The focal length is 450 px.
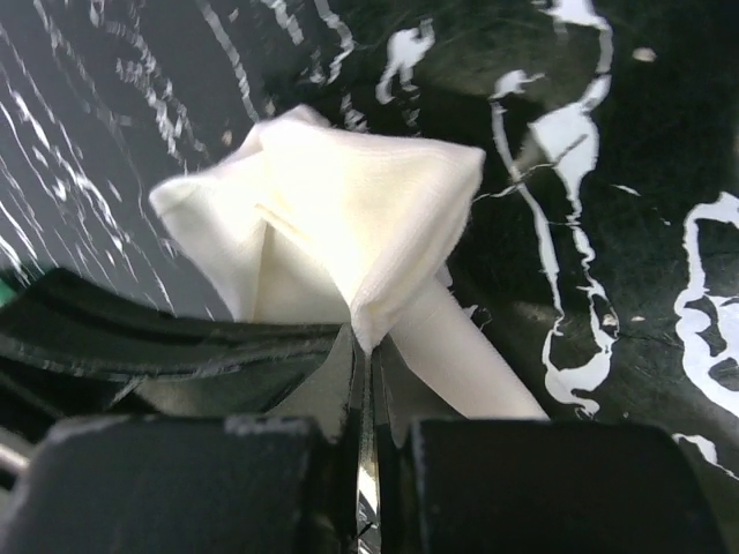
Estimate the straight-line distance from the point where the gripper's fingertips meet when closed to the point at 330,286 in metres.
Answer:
0.029

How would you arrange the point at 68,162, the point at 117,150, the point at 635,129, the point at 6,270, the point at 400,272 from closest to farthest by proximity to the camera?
1. the point at 635,129
2. the point at 400,272
3. the point at 117,150
4. the point at 68,162
5. the point at 6,270

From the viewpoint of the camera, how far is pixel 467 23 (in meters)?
0.109

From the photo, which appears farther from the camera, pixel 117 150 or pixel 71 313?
pixel 117 150

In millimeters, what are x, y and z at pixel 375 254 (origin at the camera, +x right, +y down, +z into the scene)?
(0, -8, 132)

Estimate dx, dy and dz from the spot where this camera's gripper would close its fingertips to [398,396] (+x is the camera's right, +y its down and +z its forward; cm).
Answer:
(0.7, 0.3, -6.0)

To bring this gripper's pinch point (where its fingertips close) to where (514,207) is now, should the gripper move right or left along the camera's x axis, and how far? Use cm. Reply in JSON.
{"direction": "right", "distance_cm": 4.1}

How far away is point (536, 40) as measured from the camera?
103mm

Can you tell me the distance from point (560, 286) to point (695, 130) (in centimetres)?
5.0

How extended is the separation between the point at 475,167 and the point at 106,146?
0.190 metres

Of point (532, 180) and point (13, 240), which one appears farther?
point (13, 240)

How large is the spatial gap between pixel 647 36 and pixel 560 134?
0.025 meters

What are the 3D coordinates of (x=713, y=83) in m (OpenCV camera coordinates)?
(0.068, -0.040, 0.090)

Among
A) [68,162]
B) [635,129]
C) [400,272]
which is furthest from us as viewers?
[68,162]

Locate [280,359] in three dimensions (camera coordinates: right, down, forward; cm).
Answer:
(-3.0, 2.5, 14.5)

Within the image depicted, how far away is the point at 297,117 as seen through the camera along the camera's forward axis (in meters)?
0.140

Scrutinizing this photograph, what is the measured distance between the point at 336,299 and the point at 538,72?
0.099 meters

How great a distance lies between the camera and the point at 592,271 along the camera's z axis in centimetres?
12.2

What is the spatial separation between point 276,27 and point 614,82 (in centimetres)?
9.7

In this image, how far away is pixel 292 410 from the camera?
8.2cm

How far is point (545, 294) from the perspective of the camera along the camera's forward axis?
0.133 m

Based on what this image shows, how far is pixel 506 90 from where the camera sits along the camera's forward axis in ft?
0.366

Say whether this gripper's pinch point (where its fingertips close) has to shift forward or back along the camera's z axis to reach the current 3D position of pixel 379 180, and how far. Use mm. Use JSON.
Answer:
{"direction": "back", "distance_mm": 25}

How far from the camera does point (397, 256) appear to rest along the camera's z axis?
127mm

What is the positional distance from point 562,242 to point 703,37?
0.053 metres

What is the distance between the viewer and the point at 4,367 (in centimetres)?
11.1

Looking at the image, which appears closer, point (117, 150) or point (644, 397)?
point (644, 397)
